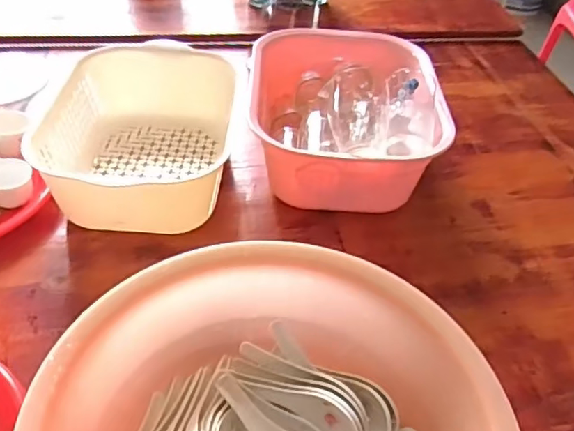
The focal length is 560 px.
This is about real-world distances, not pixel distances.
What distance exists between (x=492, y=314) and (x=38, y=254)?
489 mm

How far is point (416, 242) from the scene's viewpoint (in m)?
0.67

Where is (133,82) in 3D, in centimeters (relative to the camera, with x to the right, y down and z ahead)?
(-20.8, -17.9, 75.8)

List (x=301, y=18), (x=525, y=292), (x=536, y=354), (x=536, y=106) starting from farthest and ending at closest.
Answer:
(x=301, y=18)
(x=536, y=106)
(x=525, y=292)
(x=536, y=354)

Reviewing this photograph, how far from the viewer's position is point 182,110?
0.78 metres

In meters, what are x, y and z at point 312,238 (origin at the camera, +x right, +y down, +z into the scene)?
(0.029, 0.027, 0.652)

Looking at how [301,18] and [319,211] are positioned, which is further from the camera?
[301,18]

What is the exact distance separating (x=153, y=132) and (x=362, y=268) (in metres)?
0.43

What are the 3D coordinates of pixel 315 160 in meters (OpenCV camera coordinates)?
(0.031, -0.061, 0.619)

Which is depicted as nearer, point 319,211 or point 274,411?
point 274,411

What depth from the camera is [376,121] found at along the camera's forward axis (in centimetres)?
65.3

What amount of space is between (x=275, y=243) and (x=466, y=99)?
1.907 ft

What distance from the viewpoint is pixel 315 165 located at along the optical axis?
62.1 centimetres

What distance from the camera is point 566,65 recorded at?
1.73 metres

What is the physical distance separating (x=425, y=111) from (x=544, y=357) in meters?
0.30

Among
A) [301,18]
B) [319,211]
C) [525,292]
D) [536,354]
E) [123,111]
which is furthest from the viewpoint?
[301,18]

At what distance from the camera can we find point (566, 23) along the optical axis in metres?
1.72

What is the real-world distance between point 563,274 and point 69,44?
33.10 inches

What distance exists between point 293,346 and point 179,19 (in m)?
0.80

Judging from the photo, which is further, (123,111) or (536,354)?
(123,111)

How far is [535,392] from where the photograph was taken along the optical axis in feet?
1.72

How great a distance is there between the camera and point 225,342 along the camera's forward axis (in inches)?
20.19

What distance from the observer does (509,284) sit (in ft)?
2.02
